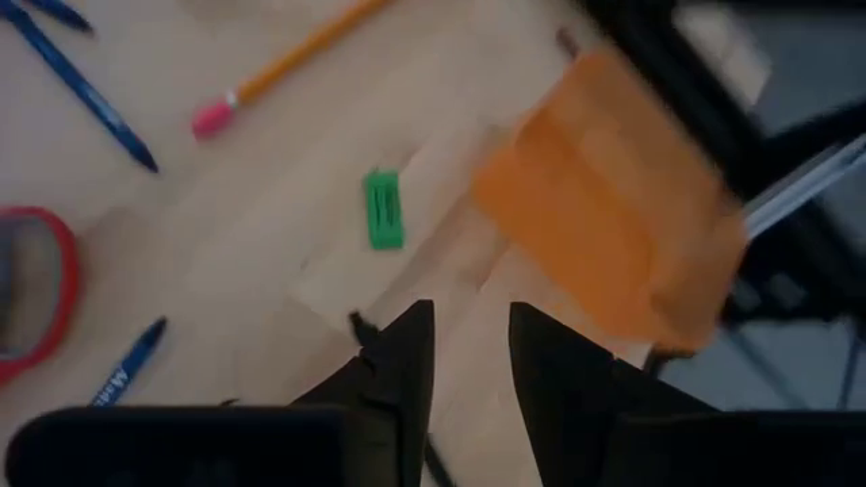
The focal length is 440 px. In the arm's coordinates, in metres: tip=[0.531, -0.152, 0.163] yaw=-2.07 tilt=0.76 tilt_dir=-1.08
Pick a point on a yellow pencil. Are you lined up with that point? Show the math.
Yellow pencil: at (211, 119)
Where the gripper would land if it went straight down: (322, 349)
Error right in the image ~ -0.071 m
Error up in the image ~ 0.123 m
Image right, in the arm's axes = (cos(yaw), sin(yaw)) = (cos(-2.07), sin(-2.07)) = (-0.479, -0.878)
Image up, in the arm's axes = (-sin(yaw), cos(yaw)) = (0.878, -0.479)
Move = error right * image right + error up * image up = -0.071 * (-0.479, -0.878) + 0.123 * (0.878, -0.479) = (0.142, 0.003) m
Goal = tip + move = (0.531, -0.152) + (0.142, 0.003) = (0.673, -0.149) m
Distance to move = sqrt(0.142**2 + 0.003**2) = 0.142 m
Lined up (within 0.02 m)? 0.142 >= 0.02, so no
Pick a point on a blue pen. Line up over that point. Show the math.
Blue pen: at (118, 380)
Where the gripper would land if it went straight down: (322, 349)
Error right in the image ~ -0.096 m
Error up in the image ~ -0.017 m
Image right, in the arm's axes = (cos(yaw), sin(yaw)) = (cos(-2.07), sin(-2.07)) = (-0.479, -0.878)
Image up, in the arm's axes = (-sin(yaw), cos(yaw)) = (0.878, -0.479)
Move = error right * image right + error up * image up = -0.096 * (-0.479, -0.878) + (-0.017) * (0.878, -0.479) = (0.031, 0.092) m
Goal = tip + move = (0.531, -0.152) + (0.031, 0.092) = (0.562, -0.060) m
Distance to move = sqrt(0.031**2 + 0.092**2) = 0.097 m
Lined up before the move (within 0.02 m)? 0.097 >= 0.02, so no
